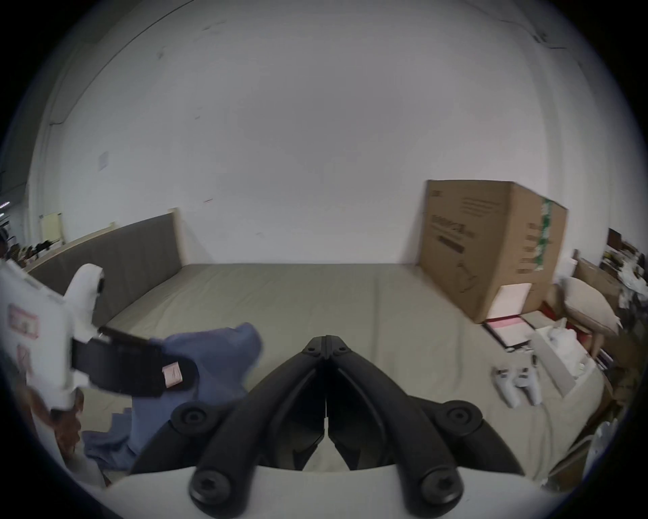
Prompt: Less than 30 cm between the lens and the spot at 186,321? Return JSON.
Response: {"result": false}

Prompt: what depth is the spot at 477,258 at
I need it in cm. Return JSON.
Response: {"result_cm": 55.3}

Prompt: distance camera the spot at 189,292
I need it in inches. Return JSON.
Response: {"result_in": 28.8}

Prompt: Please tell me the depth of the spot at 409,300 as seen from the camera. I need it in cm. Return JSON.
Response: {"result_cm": 70.0}

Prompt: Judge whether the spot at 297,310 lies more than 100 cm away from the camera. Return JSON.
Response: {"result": false}

